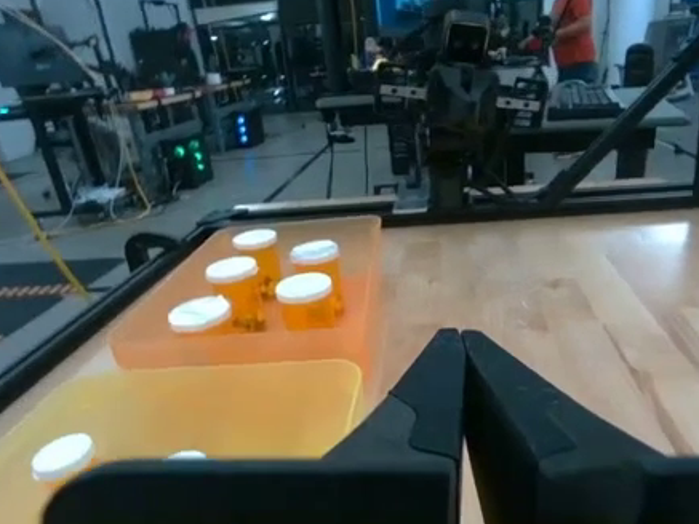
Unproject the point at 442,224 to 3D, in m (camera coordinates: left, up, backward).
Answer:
(-0.133, 0.053, -0.723)

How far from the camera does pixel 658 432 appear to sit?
302 millimetres

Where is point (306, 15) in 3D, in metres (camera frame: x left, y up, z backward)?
(0.389, 2.323, -4.951)

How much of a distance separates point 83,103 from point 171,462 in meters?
4.46

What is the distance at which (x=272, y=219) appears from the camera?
0.79 meters

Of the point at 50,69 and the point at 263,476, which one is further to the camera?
the point at 50,69

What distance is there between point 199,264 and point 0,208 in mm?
5259

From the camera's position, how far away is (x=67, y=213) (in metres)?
4.23

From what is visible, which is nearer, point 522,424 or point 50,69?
point 522,424

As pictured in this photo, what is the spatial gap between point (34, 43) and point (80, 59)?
306mm

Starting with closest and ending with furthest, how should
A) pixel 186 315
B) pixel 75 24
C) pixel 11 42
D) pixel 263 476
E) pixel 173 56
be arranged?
pixel 263 476
pixel 186 315
pixel 11 42
pixel 75 24
pixel 173 56

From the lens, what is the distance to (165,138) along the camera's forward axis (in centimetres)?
473.5

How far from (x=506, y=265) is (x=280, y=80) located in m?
5.02

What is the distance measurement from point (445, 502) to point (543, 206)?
72.0cm

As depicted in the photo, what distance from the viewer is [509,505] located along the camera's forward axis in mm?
68

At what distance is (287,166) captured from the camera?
5049mm

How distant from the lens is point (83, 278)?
3.11m

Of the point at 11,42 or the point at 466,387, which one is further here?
the point at 11,42

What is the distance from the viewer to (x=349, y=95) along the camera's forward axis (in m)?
1.17

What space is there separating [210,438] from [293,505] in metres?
0.34

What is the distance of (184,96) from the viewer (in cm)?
492.7

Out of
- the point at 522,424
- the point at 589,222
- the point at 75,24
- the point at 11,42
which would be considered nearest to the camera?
the point at 522,424

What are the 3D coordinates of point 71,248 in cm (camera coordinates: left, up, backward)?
(182.5, 8.9, -367.9)
